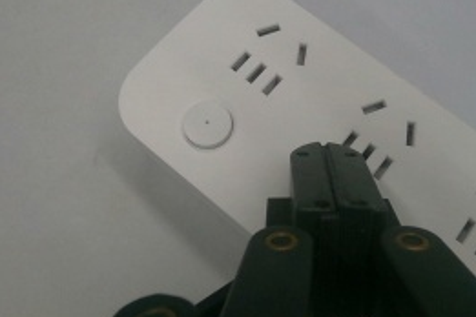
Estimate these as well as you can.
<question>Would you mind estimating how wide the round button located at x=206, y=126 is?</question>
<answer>0.015 metres</answer>
